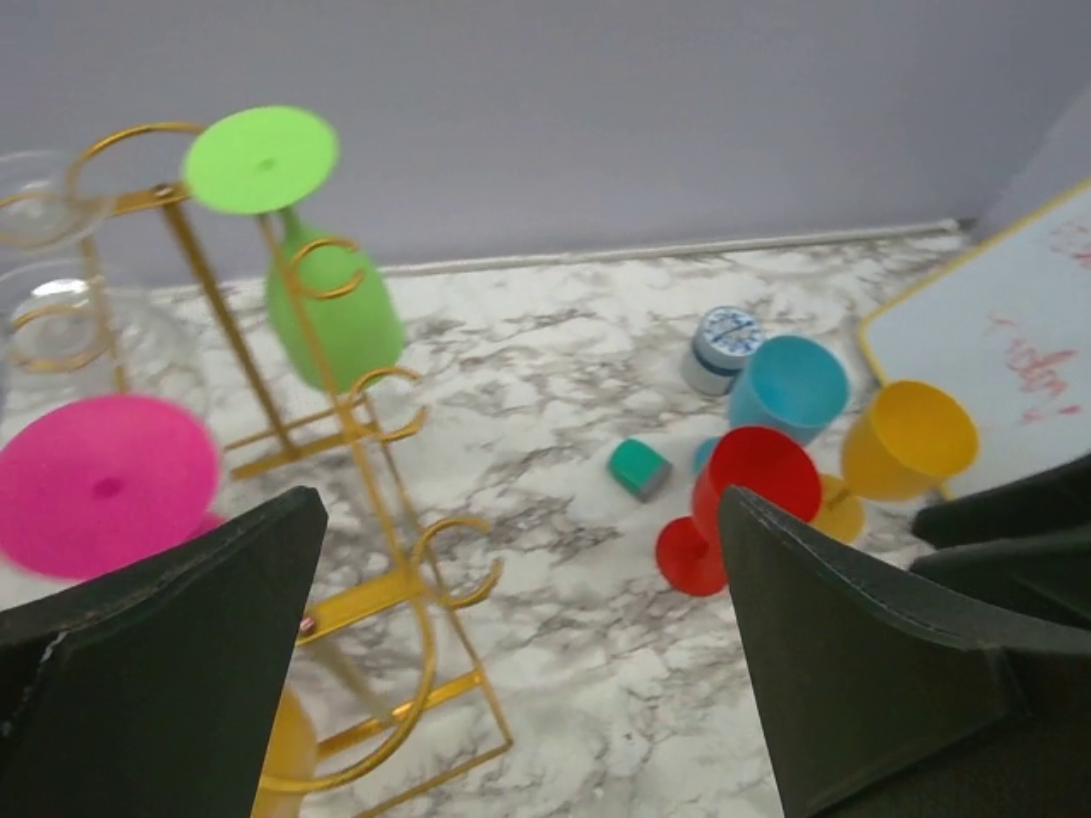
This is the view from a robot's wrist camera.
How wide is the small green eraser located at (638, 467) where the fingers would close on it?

54 mm

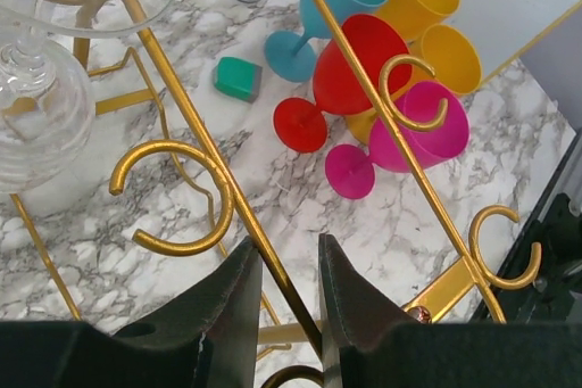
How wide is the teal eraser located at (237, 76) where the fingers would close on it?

54 mm

